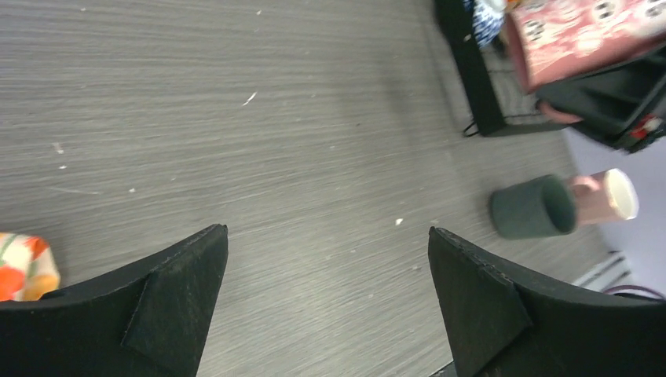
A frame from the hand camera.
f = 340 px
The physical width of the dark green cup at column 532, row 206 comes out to 8.2 centimeters.
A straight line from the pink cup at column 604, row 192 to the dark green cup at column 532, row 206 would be 14.2 centimeters long.
